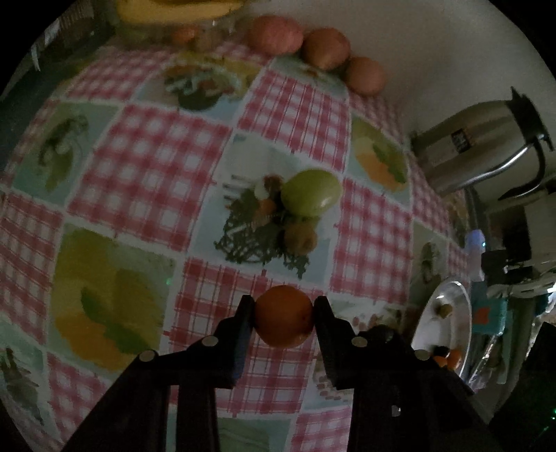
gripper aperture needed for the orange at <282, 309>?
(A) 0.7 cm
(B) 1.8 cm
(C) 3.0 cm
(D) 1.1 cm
C
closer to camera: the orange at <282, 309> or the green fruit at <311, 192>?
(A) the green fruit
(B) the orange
B
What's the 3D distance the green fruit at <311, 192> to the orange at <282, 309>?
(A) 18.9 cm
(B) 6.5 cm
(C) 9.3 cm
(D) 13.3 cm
C
